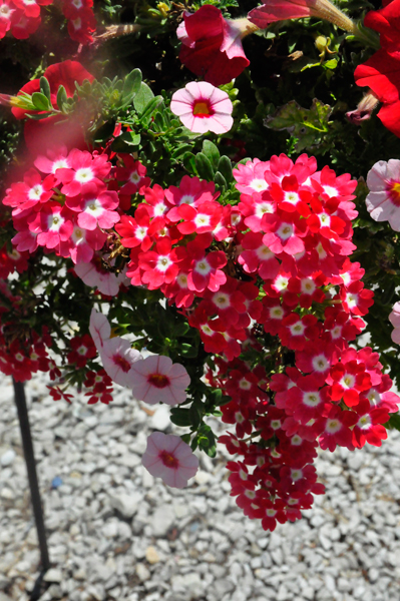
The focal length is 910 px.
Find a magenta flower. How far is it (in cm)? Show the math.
Pixel: (203, 107)
Endpoints: (173, 94), (233, 121)
Apparent span = √((233 − 173)² + (121 − 94)²) = 66 px
Actual span ≈ 3.4 cm
Depth = focal length × actual span / apparent span = 910 × 3.4 / 66 = 46.9 cm
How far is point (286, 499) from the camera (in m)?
0.546
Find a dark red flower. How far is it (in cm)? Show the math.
Pixel: (213, 44)
Endpoints: (195, 11), (232, 79)
Apparent span = √((232 − 195)² + (79 − 11)²) = 77 px
Actual span ≈ 4.1 cm
Depth = focal length × actual span / apparent span = 910 × 4.1 / 77 = 48.5 cm
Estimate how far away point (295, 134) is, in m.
0.501
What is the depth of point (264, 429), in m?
0.540
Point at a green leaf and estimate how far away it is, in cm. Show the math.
Pixel: (302, 122)
Endpoints: (264, 120), (328, 124)
Apparent span = √((328 − 264)² + (124 − 120)²) = 64 px
Actual span ≈ 3.5 cm
Depth = focal length × actual span / apparent span = 910 × 3.5 / 64 = 49.8 cm
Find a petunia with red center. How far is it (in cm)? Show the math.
Pixel: (158, 381)
Endpoints: (128, 374), (187, 386)
Apparent span = √((187 − 128)² + (386 − 374)²) = 60 px
Actual span ≈ 3.2 cm
Depth = focal length × actual span / apparent span = 910 × 3.2 / 60 = 48.5 cm
